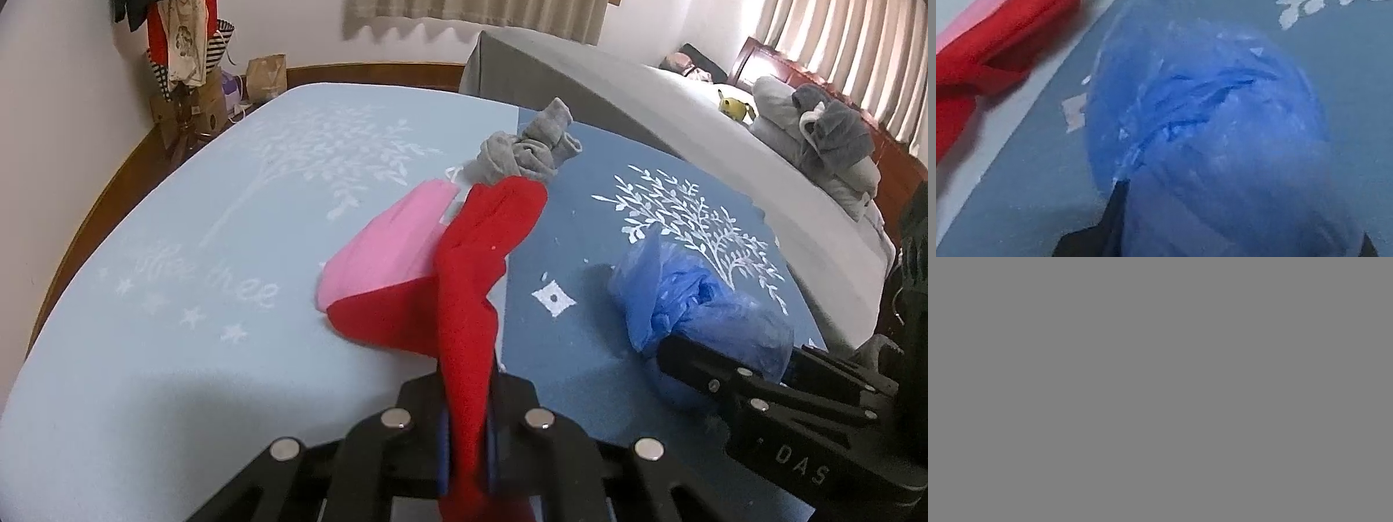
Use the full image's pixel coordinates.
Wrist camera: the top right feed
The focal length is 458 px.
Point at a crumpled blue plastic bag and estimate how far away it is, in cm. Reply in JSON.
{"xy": [1212, 119], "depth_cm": 10.9}
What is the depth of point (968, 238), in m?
0.14
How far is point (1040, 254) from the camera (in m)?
0.13
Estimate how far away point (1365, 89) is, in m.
0.15
